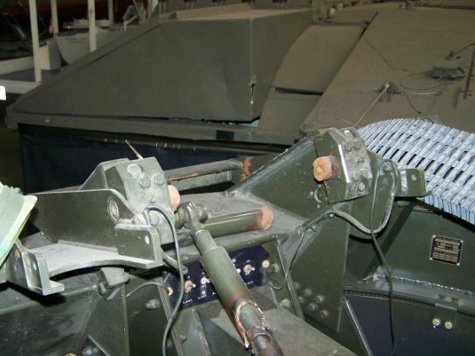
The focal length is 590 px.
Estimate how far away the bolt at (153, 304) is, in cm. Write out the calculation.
Endpoints: (144, 305), (160, 305)
Actual size ≈ 3.4 cm
Apparent size = 160 − 144 = 16 px
Depth = focal length × actual size ÷ apparent size = 590 × 3.4 ÷ 16 = 125.4 cm
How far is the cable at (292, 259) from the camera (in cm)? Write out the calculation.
Endpoints: (305, 224), (277, 290)
Actual size ≈ 13.6 cm
Apparent size = √((305 − 277)² + (290 − 224)²) = 72 px
Depth = focal length × actual size ÷ apparent size = 590 × 13.6 ÷ 72 = 111.4 cm
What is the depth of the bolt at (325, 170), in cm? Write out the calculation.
Endpoints: (324, 155), (324, 181)
Actual size ≈ 4.3 cm
Apparent size = 181 − 155 = 26 px
Depth = focal length × actual size ÷ apparent size = 590 × 4.3 ÷ 26 = 97.6 cm
